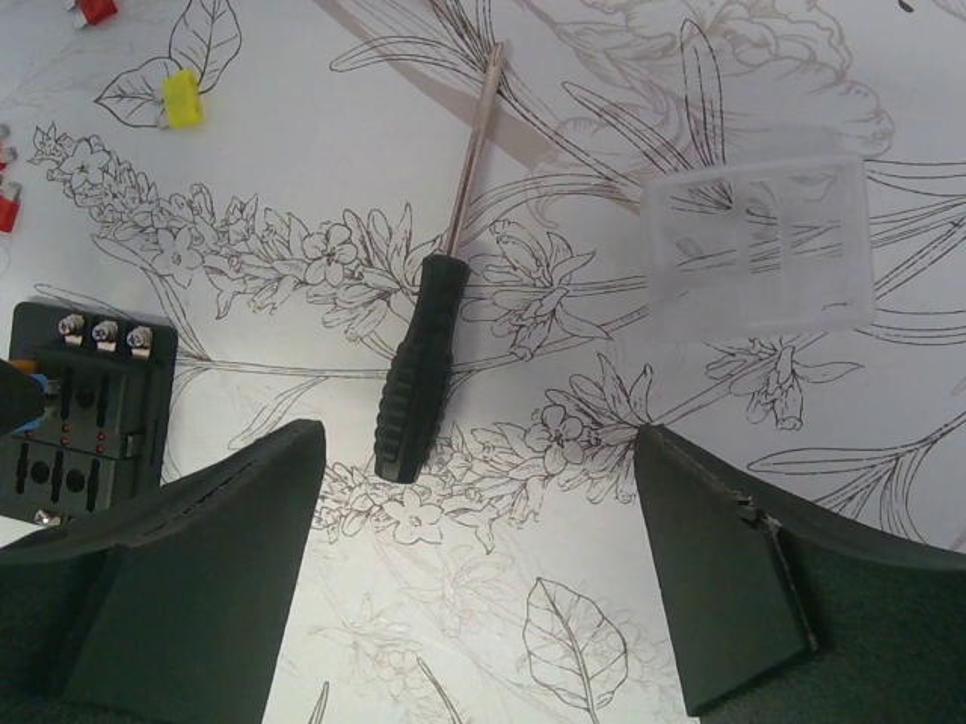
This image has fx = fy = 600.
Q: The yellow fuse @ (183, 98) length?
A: 2.1 centimeters
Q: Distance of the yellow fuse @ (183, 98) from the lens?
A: 21.6 centimeters
